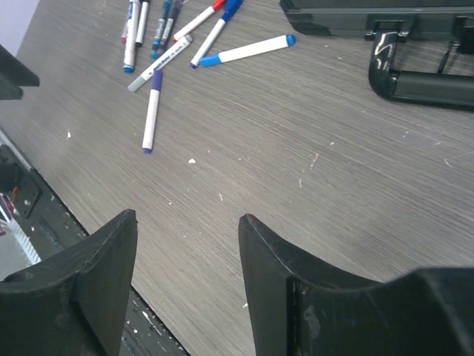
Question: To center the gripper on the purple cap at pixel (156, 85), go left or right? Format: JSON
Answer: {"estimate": "left"}

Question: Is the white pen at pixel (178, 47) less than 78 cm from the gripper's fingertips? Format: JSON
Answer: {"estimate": true}

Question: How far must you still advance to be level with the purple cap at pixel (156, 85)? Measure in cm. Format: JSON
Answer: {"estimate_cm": 32.2}

